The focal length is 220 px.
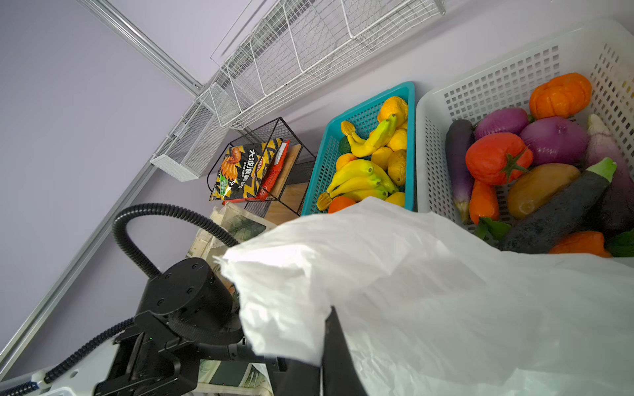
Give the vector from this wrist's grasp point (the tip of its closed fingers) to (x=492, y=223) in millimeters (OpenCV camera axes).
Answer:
(256, -4, 233)

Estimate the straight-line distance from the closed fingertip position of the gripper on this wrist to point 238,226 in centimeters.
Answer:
38.6

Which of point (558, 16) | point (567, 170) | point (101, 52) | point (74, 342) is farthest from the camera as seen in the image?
point (101, 52)

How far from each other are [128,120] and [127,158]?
109 millimetres

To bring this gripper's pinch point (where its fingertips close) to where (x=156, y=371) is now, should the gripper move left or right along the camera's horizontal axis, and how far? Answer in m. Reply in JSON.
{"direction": "left", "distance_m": 0.170}

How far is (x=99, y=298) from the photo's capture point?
0.59m

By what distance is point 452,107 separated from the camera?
0.46 meters

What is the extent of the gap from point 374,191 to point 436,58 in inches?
11.58

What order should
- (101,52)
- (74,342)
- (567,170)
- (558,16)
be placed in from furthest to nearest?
(101,52) → (74,342) → (558,16) → (567,170)

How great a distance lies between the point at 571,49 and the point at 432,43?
0.21 meters

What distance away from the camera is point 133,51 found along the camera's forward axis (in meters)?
0.69

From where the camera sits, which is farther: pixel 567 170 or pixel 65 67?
pixel 65 67

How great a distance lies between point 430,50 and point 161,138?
790mm

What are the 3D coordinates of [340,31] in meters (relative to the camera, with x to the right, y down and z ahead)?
(0.046, -0.318, 0.478)

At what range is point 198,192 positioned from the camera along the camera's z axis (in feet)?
2.56

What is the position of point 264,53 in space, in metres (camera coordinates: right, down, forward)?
(-0.139, -0.326, 0.566)

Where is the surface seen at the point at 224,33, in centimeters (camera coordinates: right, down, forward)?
(-24.5, -38.1, 57.6)

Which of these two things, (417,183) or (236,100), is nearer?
(417,183)

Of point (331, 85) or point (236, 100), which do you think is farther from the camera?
point (236, 100)

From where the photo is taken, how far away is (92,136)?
60.3 cm

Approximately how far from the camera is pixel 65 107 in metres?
0.57

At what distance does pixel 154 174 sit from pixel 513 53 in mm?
912

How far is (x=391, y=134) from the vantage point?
0.52 metres

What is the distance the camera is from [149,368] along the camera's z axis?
0.767 ft

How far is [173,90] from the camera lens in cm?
75.4

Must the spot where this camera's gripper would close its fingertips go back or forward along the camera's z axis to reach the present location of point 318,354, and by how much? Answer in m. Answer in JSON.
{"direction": "back", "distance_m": 0.028}

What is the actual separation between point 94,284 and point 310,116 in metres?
0.74
